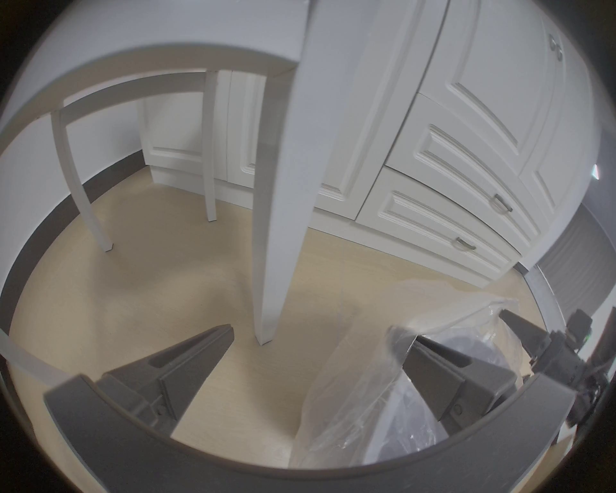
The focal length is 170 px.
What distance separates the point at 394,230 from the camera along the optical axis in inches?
18.45

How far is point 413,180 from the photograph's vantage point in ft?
1.170

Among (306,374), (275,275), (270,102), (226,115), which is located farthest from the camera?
(226,115)

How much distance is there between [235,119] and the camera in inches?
12.84

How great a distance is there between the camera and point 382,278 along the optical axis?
18.35 inches

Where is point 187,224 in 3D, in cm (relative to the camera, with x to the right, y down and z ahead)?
(-35.2, -6.6, 41.8)

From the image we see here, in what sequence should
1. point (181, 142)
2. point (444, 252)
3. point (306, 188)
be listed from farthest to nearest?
point (444, 252) > point (181, 142) > point (306, 188)

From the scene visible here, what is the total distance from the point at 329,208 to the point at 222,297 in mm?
355

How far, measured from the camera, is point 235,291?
0.331 m

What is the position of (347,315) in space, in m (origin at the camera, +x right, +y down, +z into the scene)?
(0.090, 0.156, 0.359)

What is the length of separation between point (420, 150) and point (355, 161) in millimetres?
158

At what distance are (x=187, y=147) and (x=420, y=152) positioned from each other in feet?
2.089

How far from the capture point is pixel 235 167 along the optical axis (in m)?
0.421

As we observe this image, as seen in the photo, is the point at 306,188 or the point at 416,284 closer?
the point at 306,188

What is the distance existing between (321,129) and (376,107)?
355mm

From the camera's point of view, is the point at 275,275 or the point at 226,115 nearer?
the point at 275,275

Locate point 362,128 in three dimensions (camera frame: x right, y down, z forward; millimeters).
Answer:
(118, -258, 306)

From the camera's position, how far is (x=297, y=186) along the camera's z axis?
2.73 inches

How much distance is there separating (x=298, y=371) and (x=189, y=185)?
0.651 metres

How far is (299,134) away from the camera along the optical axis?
0.052m

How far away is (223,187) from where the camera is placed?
0.477 m

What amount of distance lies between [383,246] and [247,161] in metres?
0.490

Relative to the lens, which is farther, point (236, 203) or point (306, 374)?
point (236, 203)
